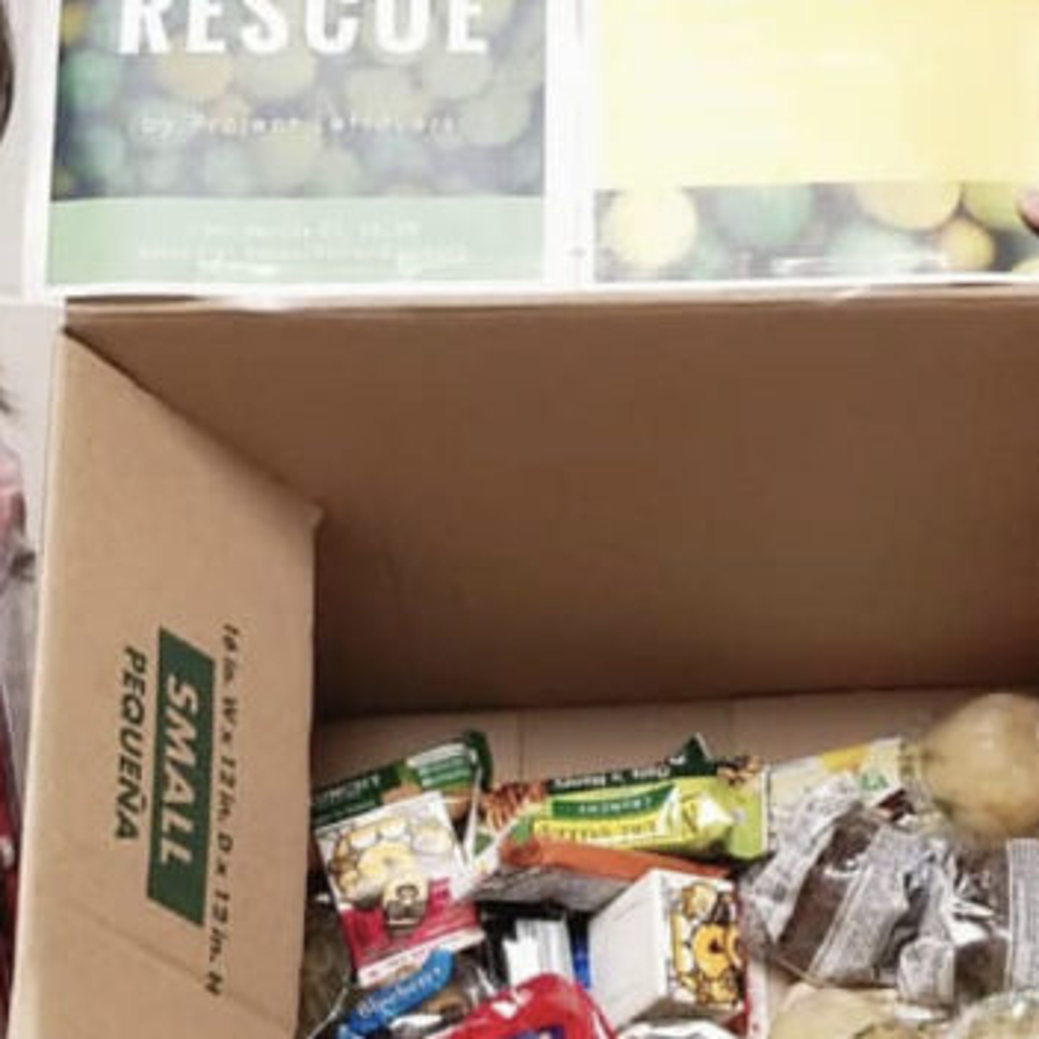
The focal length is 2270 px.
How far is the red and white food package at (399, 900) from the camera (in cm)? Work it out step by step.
Edges: (371, 808), (418, 964)
Actual size ≈ 7.2 cm
Size in pixels = √((418 − 371)² + (964 − 808)²) = 163 px
Depth = focal length × actual size ÷ size in pixels = 2270 × 7.2 ÷ 163 = 100.3 cm
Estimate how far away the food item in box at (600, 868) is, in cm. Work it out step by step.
Edges: (489, 858), (726, 873)
Actual size ≈ 10.6 cm
Size in pixels = √((726 − 489)² + (873 − 858)²) = 237 px
Depth = focal length × actual size ÷ size in pixels = 2270 × 10.6 ÷ 237 = 101.5 cm
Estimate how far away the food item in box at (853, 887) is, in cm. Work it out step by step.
Edges: (742, 889), (930, 887)
Actual size ≈ 8.2 cm
Size in pixels = √((930 − 742)² + (889 − 887)²) = 188 px
Depth = focal length × actual size ÷ size in pixels = 2270 × 8.2 ÷ 188 = 99.0 cm
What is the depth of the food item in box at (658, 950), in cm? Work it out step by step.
Edges: (667, 869), (667, 1021)
Actual size ≈ 6.5 cm
Size in pixels = 1021 − 869 = 152 px
Depth = focal length × actual size ÷ size in pixels = 2270 × 6.5 ÷ 152 = 97.1 cm
